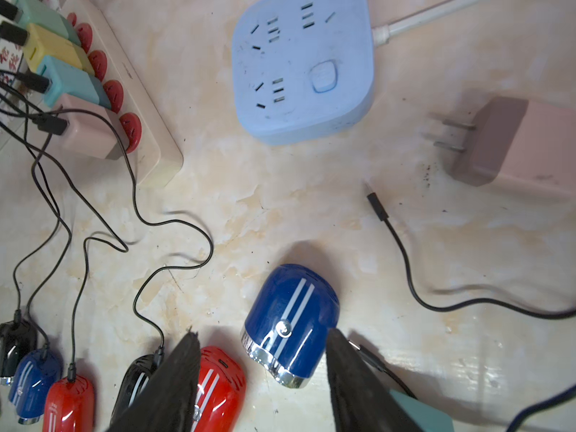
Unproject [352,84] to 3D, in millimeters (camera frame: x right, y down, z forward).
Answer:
(40, -78, 156)

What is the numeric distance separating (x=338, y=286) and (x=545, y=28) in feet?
0.621

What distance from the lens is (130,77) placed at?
0.240 metres

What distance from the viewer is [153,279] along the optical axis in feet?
0.796

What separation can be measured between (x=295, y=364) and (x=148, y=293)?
17.3 cm

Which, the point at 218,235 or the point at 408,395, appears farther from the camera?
the point at 218,235

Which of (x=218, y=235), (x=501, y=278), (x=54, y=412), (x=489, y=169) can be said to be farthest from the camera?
(x=54, y=412)

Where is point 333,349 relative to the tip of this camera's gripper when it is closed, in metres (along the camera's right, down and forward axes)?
(0.026, -0.003, -0.005)

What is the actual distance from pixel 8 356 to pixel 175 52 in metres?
0.411

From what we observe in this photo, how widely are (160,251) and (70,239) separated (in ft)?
0.511

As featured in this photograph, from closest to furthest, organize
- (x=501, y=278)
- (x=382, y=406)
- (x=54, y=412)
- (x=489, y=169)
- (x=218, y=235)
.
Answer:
(x=382, y=406) → (x=489, y=169) → (x=501, y=278) → (x=218, y=235) → (x=54, y=412)

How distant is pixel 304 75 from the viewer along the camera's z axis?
16.5 centimetres

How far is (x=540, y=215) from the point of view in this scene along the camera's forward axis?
154mm

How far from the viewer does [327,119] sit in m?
0.162

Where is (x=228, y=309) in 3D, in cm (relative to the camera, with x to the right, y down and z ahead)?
(-5.5, 7.8, 21.5)

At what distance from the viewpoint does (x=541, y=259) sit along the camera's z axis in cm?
15.4

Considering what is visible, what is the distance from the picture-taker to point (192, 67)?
0.232m

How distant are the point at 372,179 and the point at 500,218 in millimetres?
74

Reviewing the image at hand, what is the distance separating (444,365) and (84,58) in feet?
1.282

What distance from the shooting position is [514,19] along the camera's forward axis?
15.8 cm

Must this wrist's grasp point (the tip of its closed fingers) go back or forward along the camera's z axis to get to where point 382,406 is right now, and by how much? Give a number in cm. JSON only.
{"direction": "back", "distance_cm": 3.1}

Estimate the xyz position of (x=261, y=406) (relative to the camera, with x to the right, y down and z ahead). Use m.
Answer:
(-0.023, 0.147, 0.204)

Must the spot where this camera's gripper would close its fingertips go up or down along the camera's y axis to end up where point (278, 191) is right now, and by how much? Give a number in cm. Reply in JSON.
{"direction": "up", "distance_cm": 6.7}

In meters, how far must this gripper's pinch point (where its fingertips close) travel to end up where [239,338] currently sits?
0.130

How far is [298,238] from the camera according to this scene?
0.196 meters

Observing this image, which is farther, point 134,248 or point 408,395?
point 134,248

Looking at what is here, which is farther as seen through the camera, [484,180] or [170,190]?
[170,190]
